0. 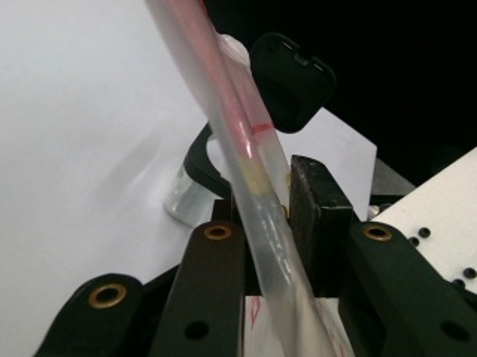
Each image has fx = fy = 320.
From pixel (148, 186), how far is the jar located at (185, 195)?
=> Around 0.055 m
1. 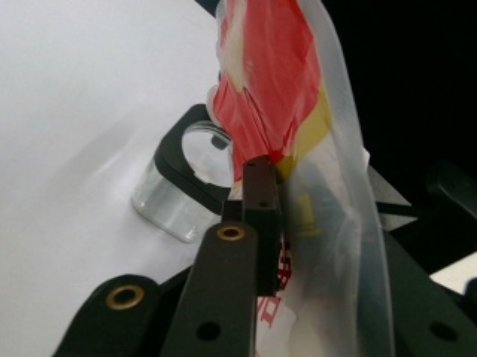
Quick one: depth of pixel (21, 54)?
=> Around 0.284 m
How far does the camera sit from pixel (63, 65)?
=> Around 0.301 m
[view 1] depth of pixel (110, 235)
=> Around 0.249 m
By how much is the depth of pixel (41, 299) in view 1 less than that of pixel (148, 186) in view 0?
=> 0.100 m
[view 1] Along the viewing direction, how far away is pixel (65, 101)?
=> Around 0.283 m
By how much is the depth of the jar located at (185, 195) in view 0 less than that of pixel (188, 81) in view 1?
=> 0.103 m
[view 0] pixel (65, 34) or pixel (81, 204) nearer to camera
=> Pixel (81, 204)
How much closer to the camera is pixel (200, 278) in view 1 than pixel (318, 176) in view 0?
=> 0.030 m
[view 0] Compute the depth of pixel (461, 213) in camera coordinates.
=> Around 0.135 m
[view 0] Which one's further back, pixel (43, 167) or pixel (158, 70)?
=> Pixel (158, 70)
